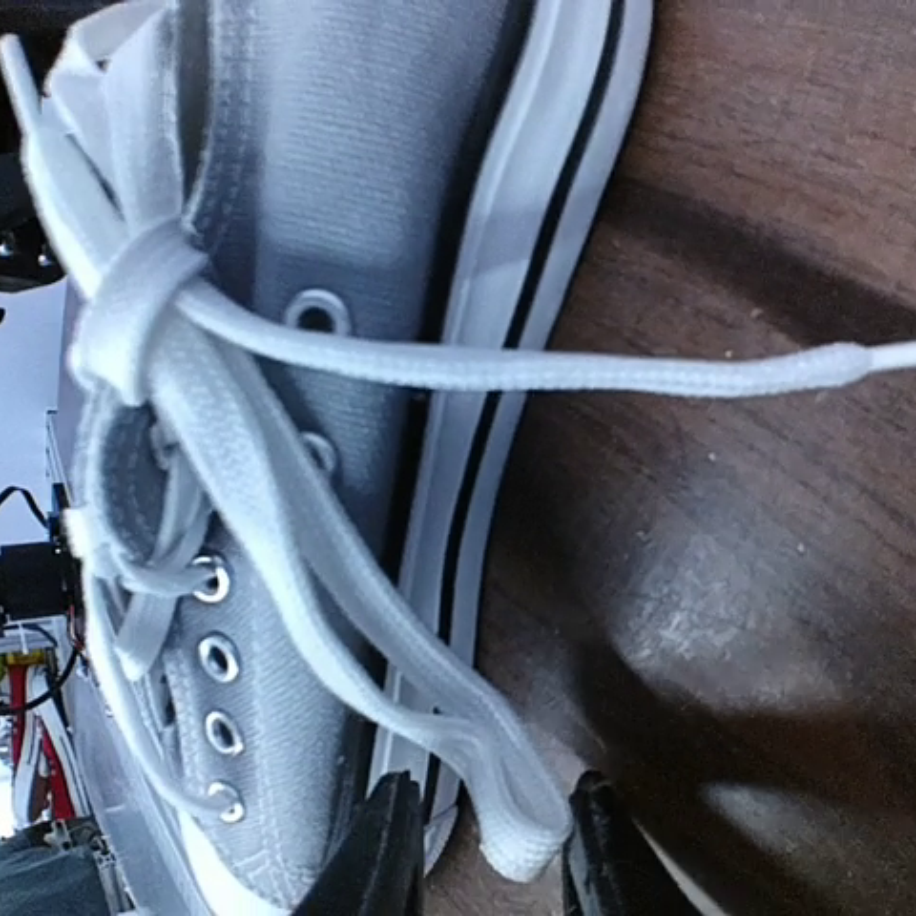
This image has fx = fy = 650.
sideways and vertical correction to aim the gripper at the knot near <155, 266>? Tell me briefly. 3.7 cm left and 8.1 cm up, roughly.
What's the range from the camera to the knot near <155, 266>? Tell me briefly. Close to 6.3 cm.
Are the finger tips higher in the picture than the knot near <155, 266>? No.
